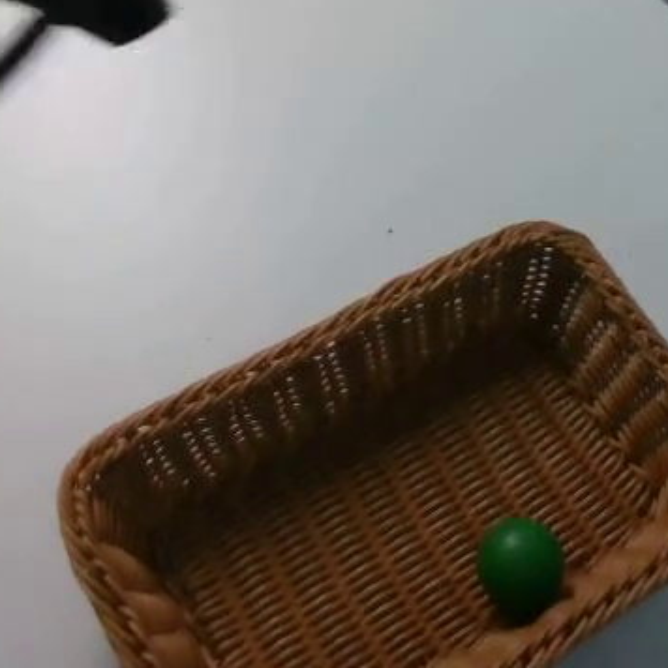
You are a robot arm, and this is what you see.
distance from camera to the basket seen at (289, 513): 57.6cm
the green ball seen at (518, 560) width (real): 4.3cm
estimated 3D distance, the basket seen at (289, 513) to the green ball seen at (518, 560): 12.1cm
